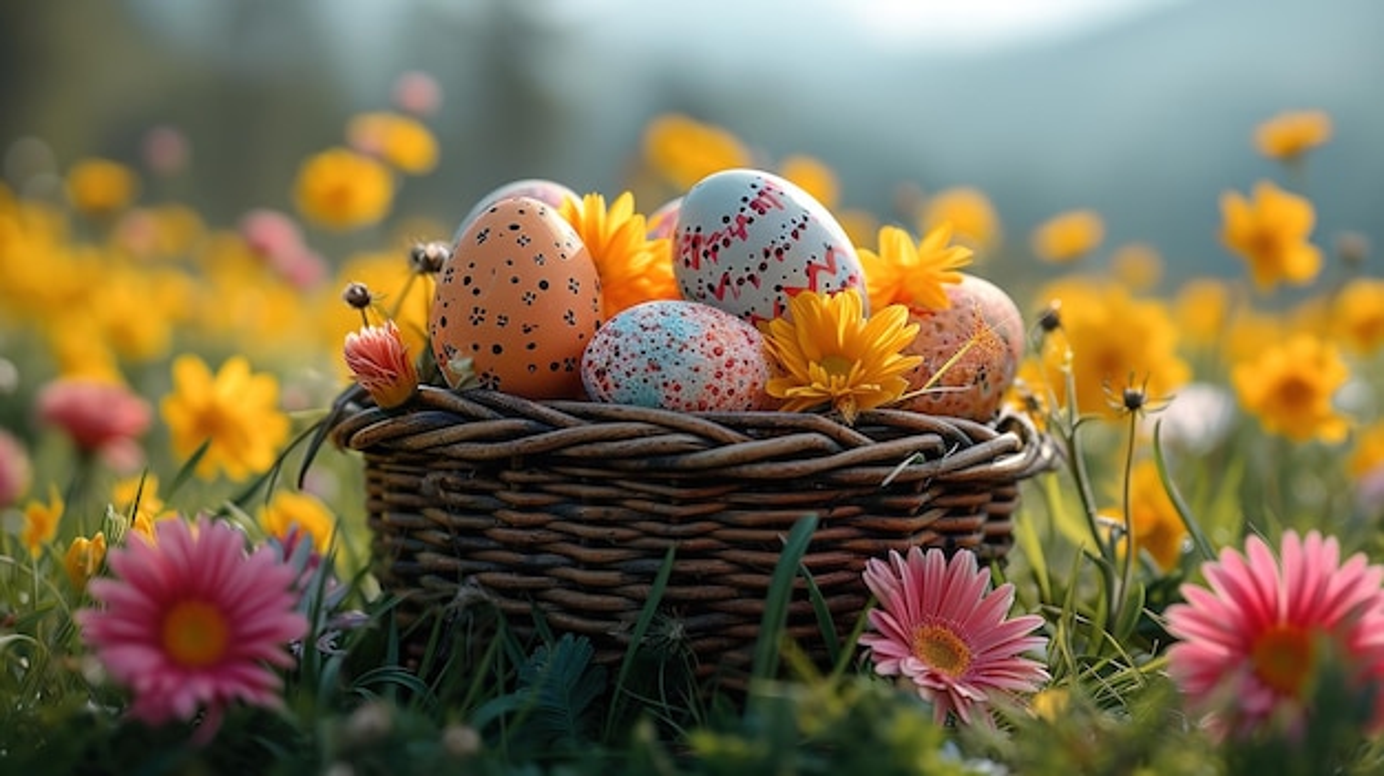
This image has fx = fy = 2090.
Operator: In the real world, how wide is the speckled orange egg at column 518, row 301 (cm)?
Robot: Approximately 5.0 centimetres.
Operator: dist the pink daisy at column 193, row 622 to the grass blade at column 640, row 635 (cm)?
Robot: Approximately 12.8 centimetres.
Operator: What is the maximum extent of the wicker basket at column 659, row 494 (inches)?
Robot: Approximately 7.8 inches.
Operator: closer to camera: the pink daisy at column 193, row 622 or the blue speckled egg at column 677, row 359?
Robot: The pink daisy.
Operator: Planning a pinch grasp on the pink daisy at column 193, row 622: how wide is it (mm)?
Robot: Approximately 57 millimetres.
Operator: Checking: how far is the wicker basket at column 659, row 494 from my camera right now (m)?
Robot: Approximately 0.595 metres.
